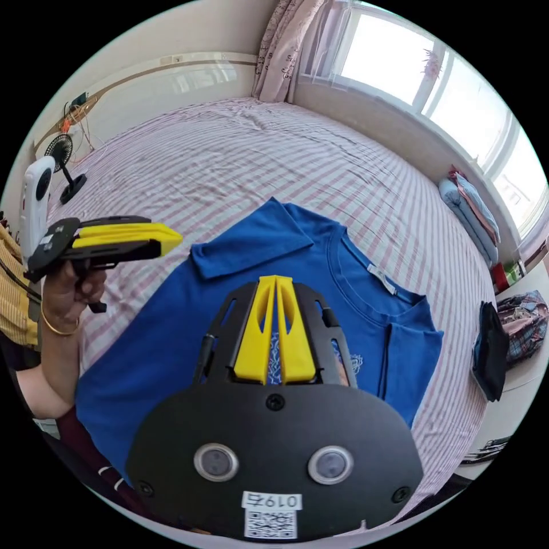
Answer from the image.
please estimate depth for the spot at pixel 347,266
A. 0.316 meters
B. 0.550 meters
A
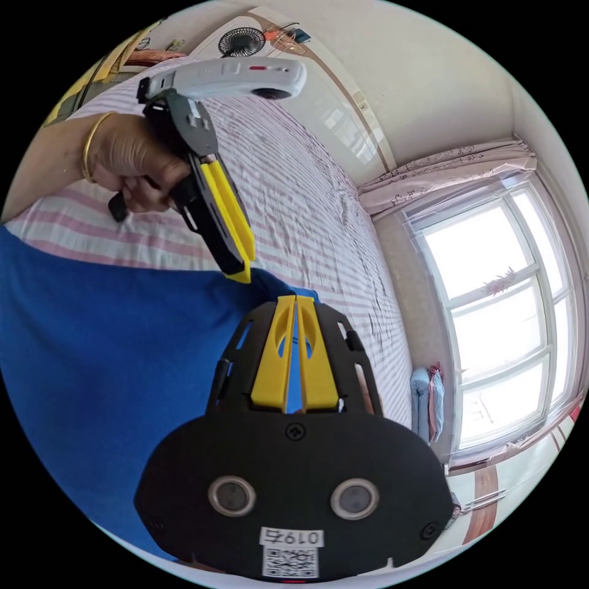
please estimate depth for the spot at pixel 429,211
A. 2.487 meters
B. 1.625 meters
B
